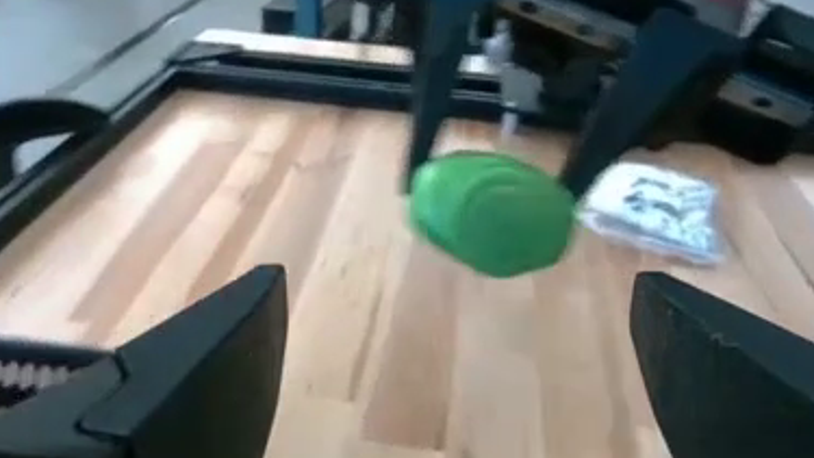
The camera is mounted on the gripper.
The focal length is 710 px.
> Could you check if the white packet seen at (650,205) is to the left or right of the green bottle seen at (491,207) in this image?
right
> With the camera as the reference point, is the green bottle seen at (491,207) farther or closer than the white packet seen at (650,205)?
closer
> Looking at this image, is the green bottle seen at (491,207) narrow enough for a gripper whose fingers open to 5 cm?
yes
